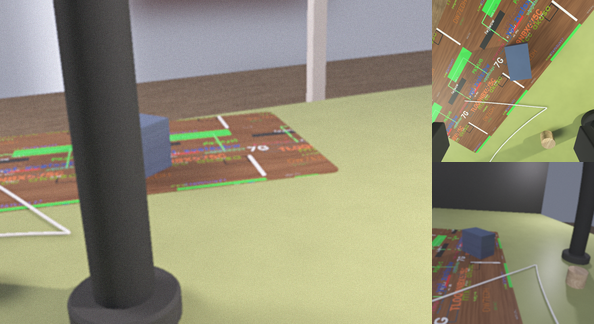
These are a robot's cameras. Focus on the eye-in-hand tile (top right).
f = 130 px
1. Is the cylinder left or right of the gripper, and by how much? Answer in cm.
Right by 11.3 centimetres
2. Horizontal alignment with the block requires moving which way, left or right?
Right
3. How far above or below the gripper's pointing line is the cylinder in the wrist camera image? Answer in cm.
Down by 28.1 centimetres
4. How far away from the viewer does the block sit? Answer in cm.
31.7 centimetres
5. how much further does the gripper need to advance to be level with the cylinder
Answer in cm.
25.4 centimetres
